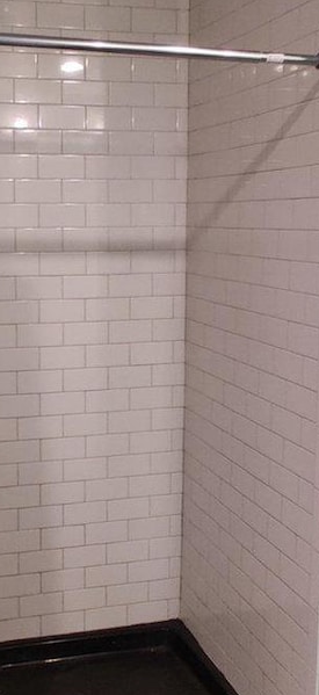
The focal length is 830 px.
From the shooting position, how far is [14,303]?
2.74m

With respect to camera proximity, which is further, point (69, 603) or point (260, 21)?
point (69, 603)

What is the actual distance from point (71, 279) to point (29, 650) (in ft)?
4.25

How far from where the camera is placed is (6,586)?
2874mm

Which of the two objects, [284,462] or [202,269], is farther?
[202,269]

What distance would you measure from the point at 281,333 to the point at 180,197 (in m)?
0.82

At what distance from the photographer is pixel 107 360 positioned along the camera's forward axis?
2.89m

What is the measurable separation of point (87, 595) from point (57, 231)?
130 centimetres

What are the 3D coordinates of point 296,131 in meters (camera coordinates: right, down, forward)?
(0.36, -0.57, 2.21)

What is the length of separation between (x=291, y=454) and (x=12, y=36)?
128 centimetres

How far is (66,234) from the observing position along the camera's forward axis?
110 inches

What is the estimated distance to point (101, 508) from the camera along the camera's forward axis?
9.73ft

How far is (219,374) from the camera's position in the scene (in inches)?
107

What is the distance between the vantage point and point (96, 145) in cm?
278

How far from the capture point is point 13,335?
2.75 meters

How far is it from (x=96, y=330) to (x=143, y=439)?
0.44m

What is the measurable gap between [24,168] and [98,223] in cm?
31

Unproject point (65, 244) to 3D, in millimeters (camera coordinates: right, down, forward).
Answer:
(-319, -350, 2783)

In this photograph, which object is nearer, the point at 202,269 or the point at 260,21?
the point at 260,21

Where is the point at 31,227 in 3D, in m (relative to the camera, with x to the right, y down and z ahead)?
(-0.43, -0.40, 2.74)

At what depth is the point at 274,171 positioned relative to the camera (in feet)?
7.64
